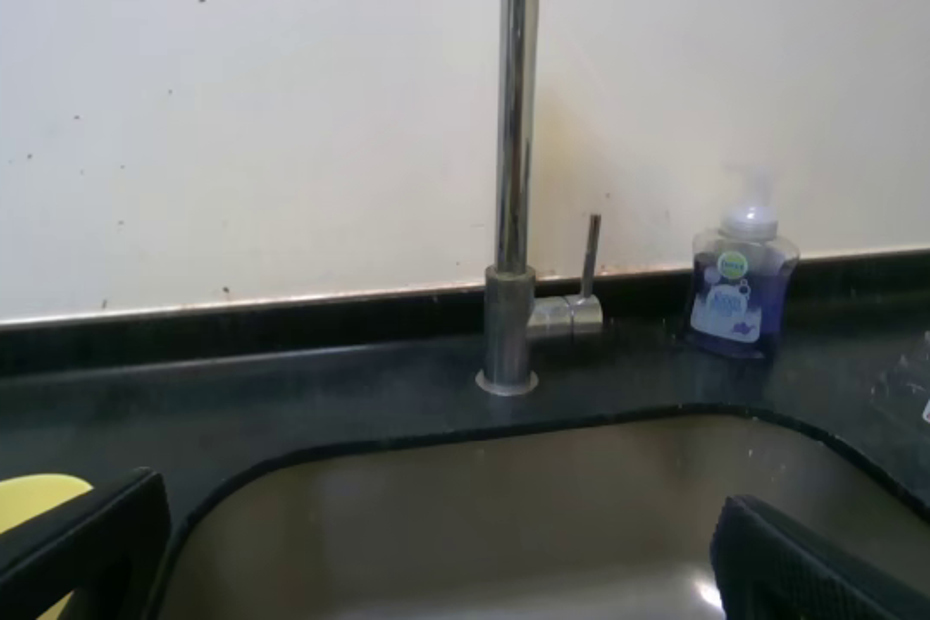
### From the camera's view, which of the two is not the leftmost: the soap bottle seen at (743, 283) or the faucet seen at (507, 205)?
The soap bottle.

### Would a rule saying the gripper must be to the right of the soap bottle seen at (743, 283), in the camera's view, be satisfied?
No.

